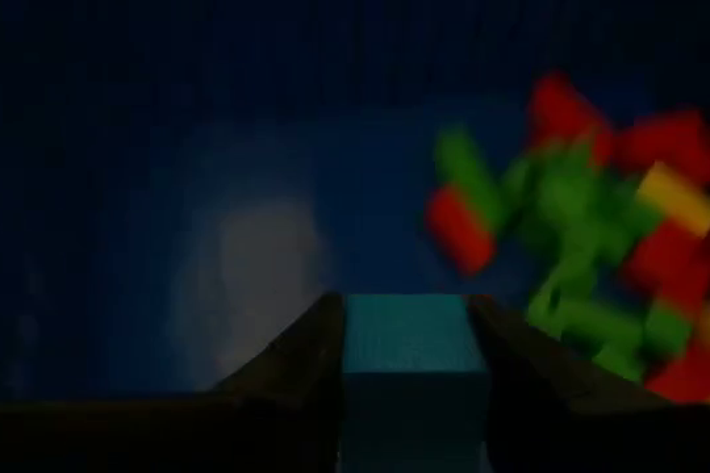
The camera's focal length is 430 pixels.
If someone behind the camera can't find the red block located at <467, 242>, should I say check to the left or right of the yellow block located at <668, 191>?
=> left
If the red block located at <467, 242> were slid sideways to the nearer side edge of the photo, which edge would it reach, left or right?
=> right
